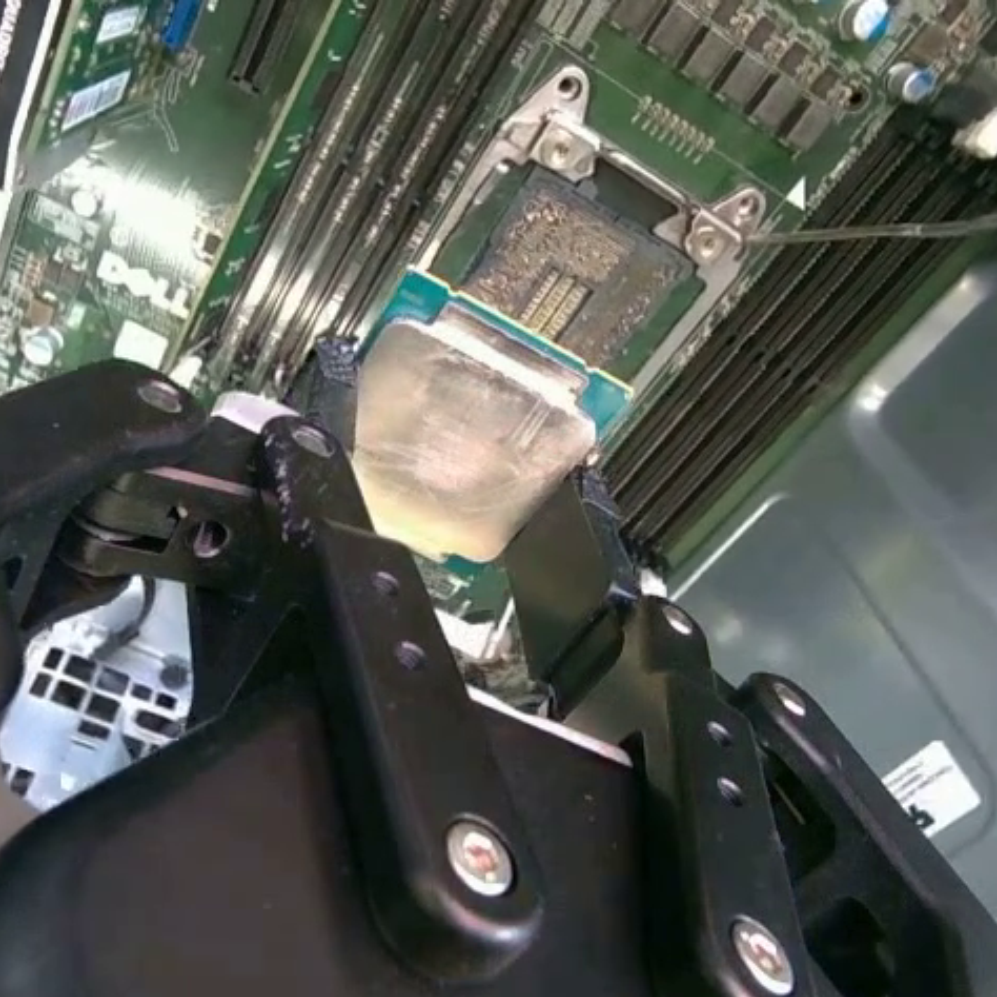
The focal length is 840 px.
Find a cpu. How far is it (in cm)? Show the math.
Location: (463, 434)
Edges: (358, 373), (554, 487)
Apparent span = √((554 − 358)² + (487 − 373)²) = 227 px
True span ≈ 4.1 cm
Depth = focal length × true span / apparent span = 840 × 4.1 / 227 = 15.2 cm
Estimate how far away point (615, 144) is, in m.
0.20
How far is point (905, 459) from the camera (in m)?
0.22
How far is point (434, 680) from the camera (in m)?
0.08
